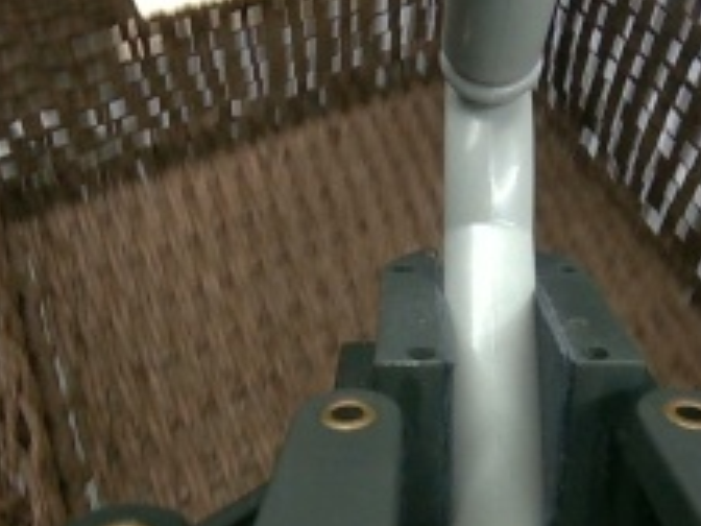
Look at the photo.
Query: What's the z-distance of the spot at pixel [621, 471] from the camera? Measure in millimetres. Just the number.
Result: 74
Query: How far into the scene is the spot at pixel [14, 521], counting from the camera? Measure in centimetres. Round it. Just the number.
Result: 19
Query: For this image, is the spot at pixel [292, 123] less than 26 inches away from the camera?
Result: yes
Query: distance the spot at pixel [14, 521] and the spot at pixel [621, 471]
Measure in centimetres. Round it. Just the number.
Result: 18
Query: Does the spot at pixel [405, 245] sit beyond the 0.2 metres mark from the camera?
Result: yes
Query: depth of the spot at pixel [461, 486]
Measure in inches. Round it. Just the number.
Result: 3
